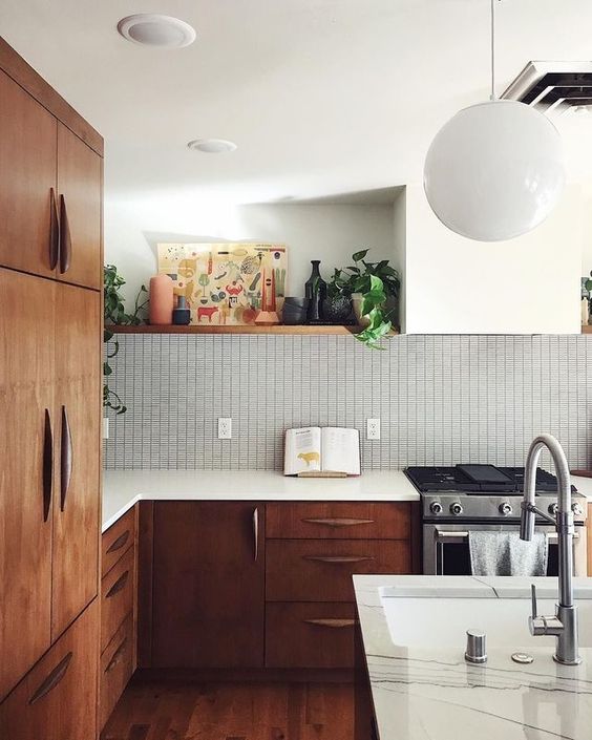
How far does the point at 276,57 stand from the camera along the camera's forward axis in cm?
207

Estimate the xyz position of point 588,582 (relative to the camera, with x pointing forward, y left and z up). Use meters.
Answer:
(2.01, -0.77, -0.56)

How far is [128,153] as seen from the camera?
3051mm

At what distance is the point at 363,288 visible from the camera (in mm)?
3727

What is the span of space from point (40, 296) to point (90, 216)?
0.50 m

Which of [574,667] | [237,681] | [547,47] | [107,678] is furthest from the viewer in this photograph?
[237,681]

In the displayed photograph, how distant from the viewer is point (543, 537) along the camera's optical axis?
3.33 meters

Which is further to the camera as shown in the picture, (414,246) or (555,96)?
(414,246)

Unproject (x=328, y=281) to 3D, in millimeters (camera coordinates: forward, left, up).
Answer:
(4043, -170, 468)

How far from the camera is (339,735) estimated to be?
307 centimetres

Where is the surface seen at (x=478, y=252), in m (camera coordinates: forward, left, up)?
(3.58, -0.86, 0.55)

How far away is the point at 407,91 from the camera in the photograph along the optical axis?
7.67ft

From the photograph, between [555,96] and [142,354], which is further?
[142,354]

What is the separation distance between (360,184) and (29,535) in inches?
94.5

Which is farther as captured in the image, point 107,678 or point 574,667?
point 107,678

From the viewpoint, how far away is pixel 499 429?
13.2 ft

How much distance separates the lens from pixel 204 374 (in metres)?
4.04

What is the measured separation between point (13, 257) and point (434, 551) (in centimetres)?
234

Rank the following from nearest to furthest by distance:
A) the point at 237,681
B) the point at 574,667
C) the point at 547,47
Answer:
1. the point at 574,667
2. the point at 547,47
3. the point at 237,681

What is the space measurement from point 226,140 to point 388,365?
1.64 m

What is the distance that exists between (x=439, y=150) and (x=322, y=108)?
3.75 feet

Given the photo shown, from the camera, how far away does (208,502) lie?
11.3ft

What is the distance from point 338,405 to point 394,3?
99.2 inches
